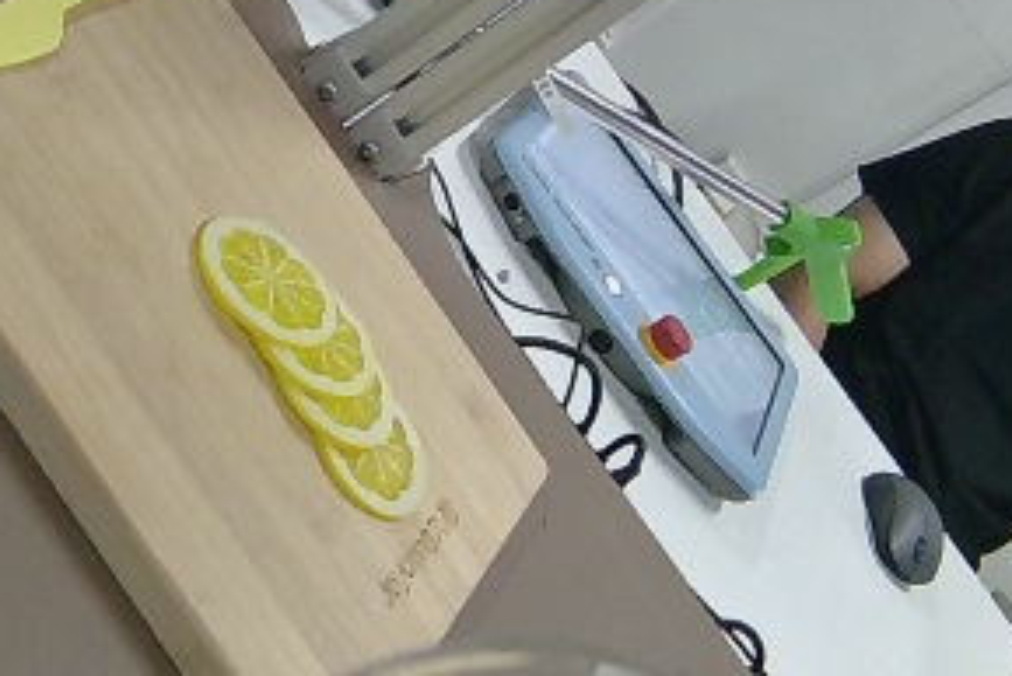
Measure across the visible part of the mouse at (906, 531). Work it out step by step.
Actual size ≈ 8.8 cm
Edge pixels: (893, 472), (918, 582)
Size in pixels = √((918 − 893)² + (582 − 472)²) = 113 px
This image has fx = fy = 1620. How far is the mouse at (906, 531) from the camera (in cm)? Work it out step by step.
Distance = focal length × actual size / size in pixels = 1620 × 8.8 / 113 = 126.2 cm
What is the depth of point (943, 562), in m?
1.370
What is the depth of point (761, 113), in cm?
261.8
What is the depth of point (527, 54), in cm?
68.0
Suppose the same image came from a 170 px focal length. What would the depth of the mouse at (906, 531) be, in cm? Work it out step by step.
Distance = focal length × actual size / size in pixels = 170 × 8.8 / 113 = 13.2 cm
